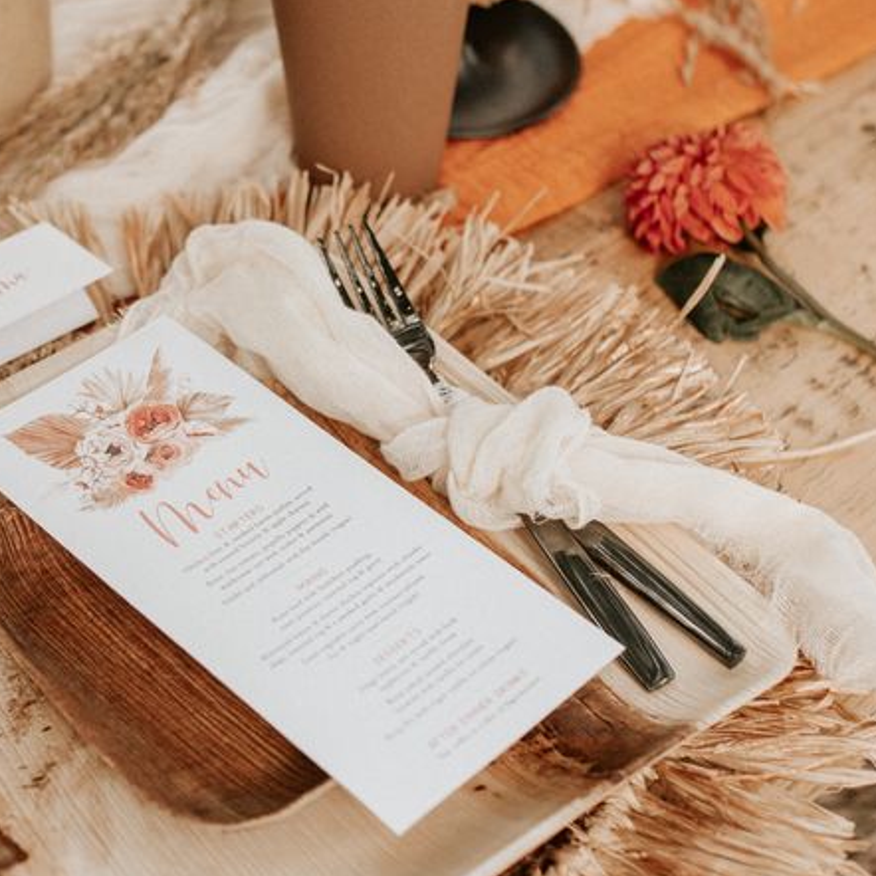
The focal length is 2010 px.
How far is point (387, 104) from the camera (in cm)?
77.2
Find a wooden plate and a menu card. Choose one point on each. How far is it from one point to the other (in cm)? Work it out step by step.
Wooden plate: at (123, 841), depth: about 58.8 cm
Menu card: at (286, 565), depth: about 62.9 cm
Difference across the image: about 9.5 cm
Depth difference = 62.9 - 58.8 = 4.1 cm
Distance = sqrt(difference across the image^2 + depth difference^2) = sqrt(9.5^2 + 4.1^2) = 10.3 cm
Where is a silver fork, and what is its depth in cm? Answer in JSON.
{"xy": [546, 534], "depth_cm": 65.2}
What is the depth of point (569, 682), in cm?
59.9
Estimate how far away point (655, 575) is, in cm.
64.1
